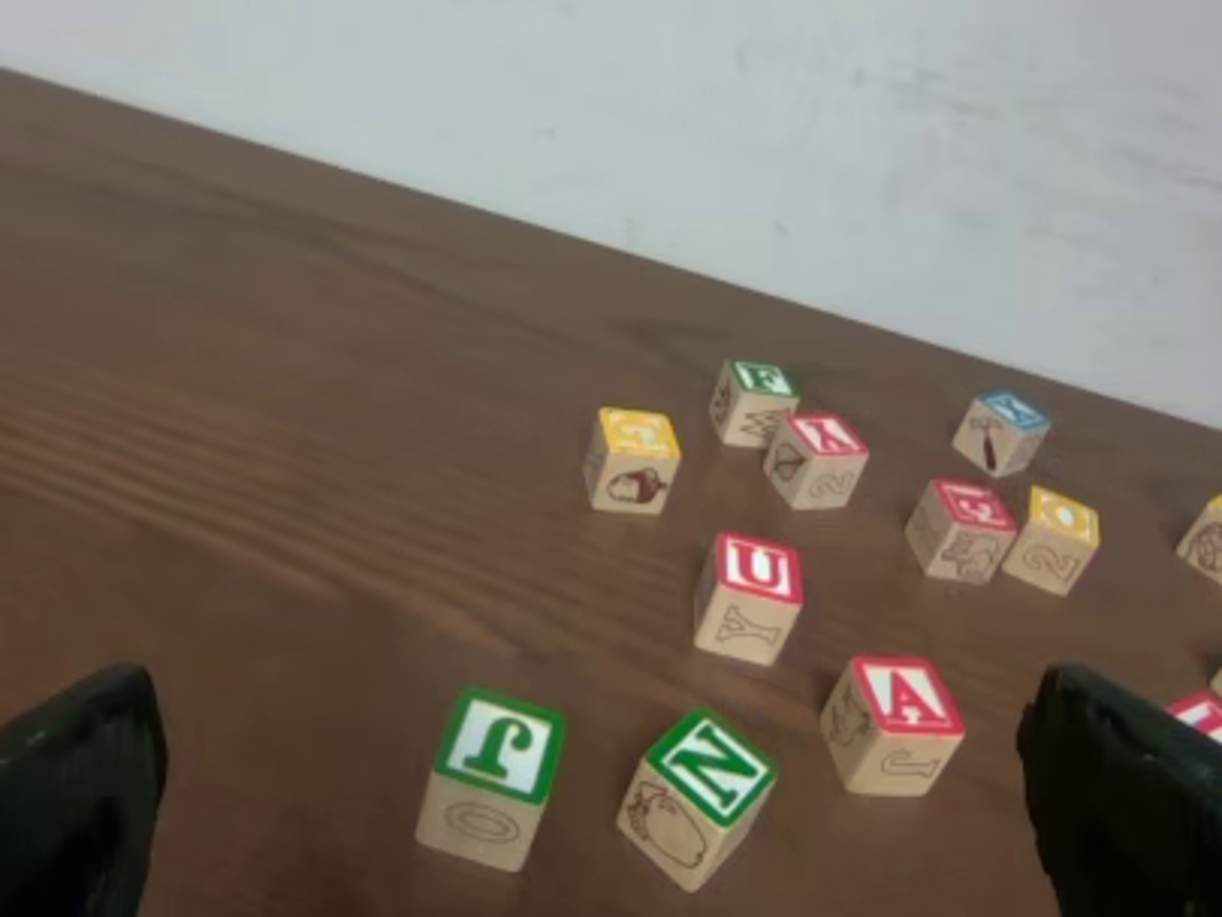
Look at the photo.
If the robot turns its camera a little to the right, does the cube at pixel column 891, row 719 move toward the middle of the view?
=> yes
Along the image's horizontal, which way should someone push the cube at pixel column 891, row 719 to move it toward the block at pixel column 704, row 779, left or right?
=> left
